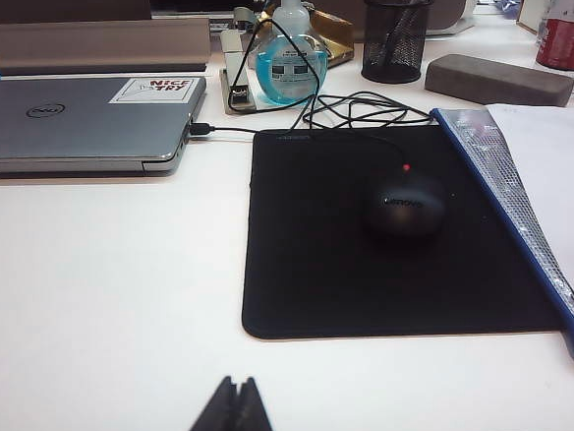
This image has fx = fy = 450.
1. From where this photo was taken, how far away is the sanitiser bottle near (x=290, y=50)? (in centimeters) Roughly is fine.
I'd say 52 cm.
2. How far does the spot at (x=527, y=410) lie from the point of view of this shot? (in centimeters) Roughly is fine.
The camera is 22 cm from the spot at (x=527, y=410).
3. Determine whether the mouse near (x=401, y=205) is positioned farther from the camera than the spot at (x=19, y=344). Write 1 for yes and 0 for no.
1
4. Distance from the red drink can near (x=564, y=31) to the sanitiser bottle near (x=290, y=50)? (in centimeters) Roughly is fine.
I get 32 cm.
